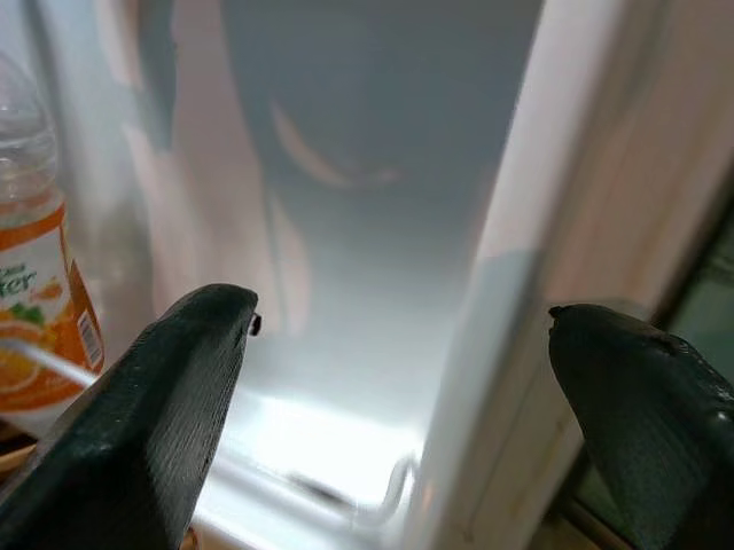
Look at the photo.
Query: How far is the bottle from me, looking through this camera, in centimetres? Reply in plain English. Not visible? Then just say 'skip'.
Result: 21.1 cm, roughly.
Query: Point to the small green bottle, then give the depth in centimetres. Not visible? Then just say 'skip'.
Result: skip
